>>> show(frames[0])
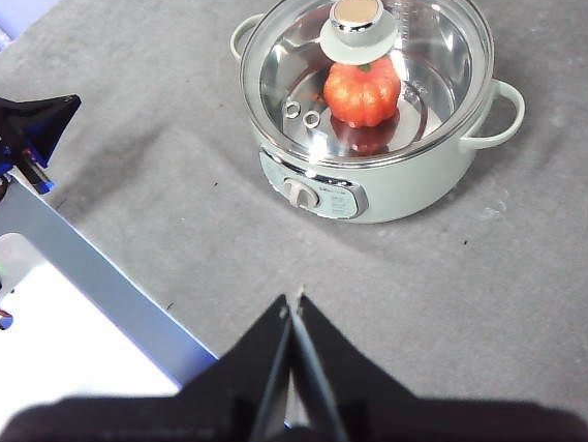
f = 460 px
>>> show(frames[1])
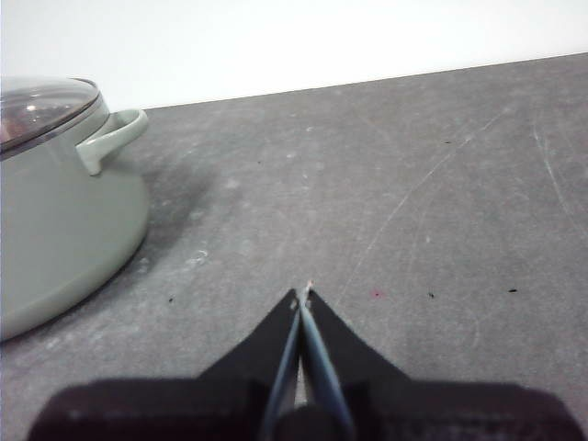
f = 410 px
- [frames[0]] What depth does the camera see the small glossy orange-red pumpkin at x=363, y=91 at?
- 468 mm.
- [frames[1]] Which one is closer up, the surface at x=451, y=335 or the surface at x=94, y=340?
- The surface at x=451, y=335.
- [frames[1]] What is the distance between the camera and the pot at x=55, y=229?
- 285 mm.
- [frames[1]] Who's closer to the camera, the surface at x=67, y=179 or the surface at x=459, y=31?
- The surface at x=67, y=179.
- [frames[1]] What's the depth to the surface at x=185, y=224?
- 418 mm.
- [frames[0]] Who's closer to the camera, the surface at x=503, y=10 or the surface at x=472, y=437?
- The surface at x=472, y=437.
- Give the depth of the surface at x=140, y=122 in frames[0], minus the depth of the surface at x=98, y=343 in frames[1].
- 348 mm.
